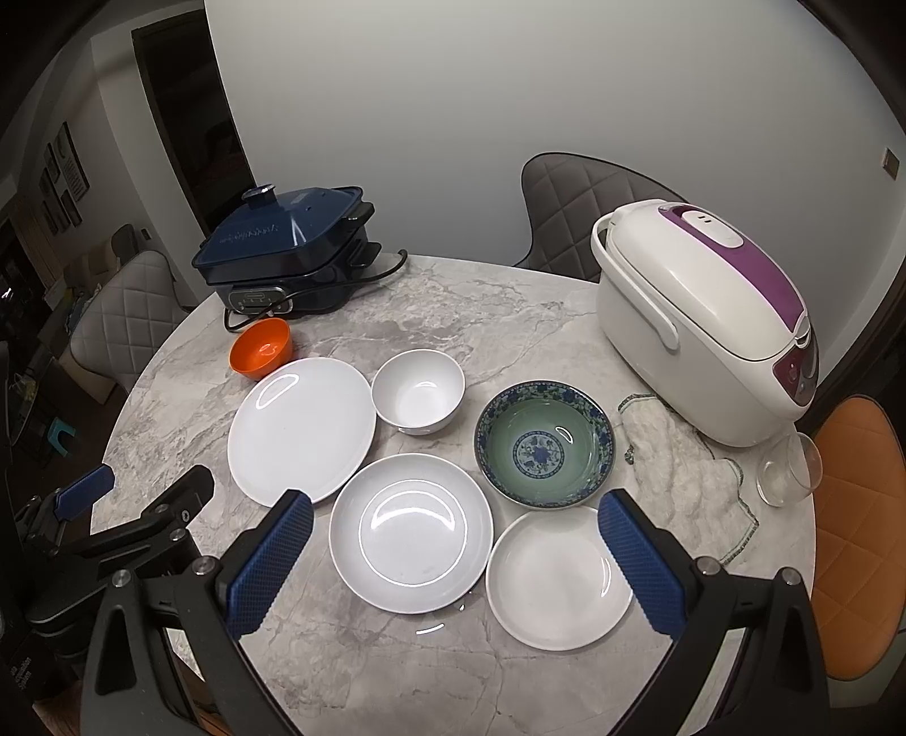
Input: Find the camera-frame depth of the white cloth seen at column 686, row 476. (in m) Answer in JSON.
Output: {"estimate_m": 0.313}
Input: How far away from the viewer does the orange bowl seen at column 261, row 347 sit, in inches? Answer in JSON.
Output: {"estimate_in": 19.3}
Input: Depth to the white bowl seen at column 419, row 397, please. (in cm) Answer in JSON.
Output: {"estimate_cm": 43.3}
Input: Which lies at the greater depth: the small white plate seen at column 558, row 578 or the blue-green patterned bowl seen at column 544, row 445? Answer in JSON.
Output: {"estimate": "blue-green patterned bowl"}
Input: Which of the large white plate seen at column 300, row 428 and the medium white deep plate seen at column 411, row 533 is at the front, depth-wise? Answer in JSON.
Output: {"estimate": "medium white deep plate"}
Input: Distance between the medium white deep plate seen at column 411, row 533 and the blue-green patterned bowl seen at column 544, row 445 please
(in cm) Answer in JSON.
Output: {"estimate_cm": 17.3}
